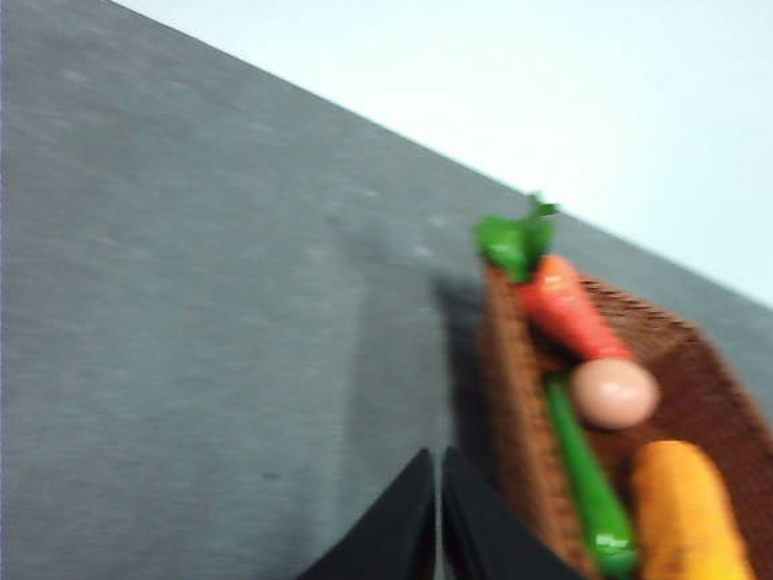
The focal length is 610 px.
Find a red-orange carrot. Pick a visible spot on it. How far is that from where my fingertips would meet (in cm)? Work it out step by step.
Where the fingertips would meet: at (443, 464), depth ≈ 12.3 cm
Red-orange carrot: at (557, 304), depth ≈ 38.5 cm
Forward = object depth − fingertip depth = 38.5 − 12.3 = 26.2 cm
Right of the fingertips ≈ 7.4 cm
Down from the fingertips ≈ -3.8 cm
Straight-line distance = √(forward² + right² + down²) = √(26.2² + 7.4² + (-3.8)²) = 27.5 cm
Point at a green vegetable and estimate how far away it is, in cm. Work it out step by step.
Location: (513, 244)
Edges: (490, 214), (545, 250)
Size in the image = √((545 − 490)² + (250 − 214)²) = 66 px
Real size ≈ 4.2 cm
Distance from the camera = focal length × real size / size in the image = 610 × 4.2 / 66 = 38.8 cm
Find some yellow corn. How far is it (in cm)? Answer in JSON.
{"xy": [698, 577], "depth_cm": 25.2}
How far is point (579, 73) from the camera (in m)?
0.687
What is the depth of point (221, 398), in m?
0.281
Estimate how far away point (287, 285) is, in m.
0.374
